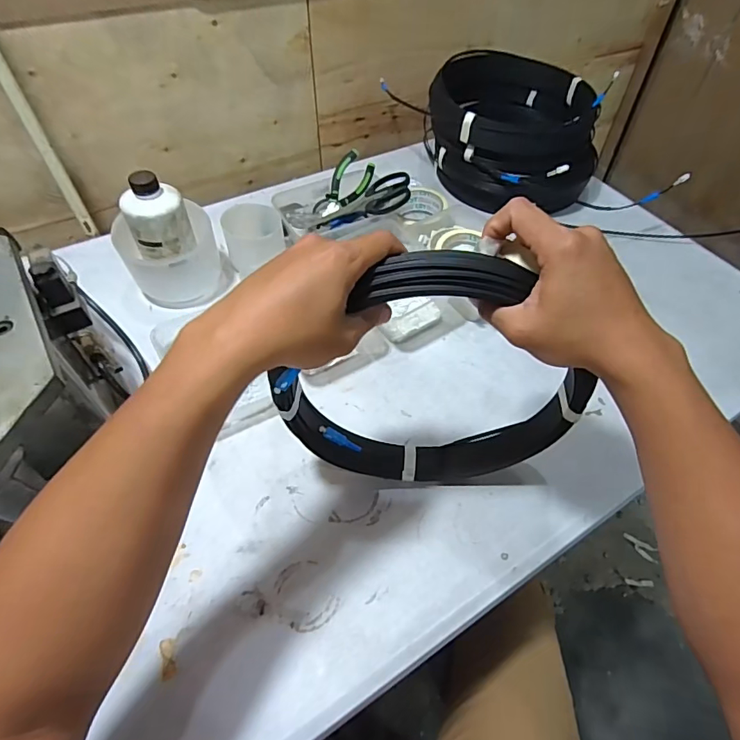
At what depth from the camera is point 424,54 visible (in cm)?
97.5

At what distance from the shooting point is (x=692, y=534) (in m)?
0.28

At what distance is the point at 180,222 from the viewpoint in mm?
615

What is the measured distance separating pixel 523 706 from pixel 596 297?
455 millimetres

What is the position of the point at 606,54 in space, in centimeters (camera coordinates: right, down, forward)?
(60.8, -80.5, 119.6)

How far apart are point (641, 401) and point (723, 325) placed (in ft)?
1.64

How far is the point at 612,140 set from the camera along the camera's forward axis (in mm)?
1427

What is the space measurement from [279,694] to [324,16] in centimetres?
98.2

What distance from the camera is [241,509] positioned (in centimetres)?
50.5

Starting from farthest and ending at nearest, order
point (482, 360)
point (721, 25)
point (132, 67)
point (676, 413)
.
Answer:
point (721, 25)
point (132, 67)
point (482, 360)
point (676, 413)

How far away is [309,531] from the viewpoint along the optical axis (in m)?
0.49

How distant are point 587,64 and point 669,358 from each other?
4.094 ft

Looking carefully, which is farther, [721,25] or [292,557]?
[721,25]

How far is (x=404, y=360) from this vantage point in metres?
0.63

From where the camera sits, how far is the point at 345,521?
496mm

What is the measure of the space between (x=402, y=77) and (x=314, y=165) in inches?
9.86

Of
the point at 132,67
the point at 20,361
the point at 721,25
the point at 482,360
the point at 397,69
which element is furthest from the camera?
the point at 721,25

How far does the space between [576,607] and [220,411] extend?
1102mm

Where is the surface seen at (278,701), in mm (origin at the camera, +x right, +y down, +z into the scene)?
(-76, 279, 393)

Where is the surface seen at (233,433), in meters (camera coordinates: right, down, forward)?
(-0.160, 0.076, 0.565)

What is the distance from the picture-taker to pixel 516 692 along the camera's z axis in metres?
0.50

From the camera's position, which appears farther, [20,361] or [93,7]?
[93,7]

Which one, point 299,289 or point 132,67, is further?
point 132,67
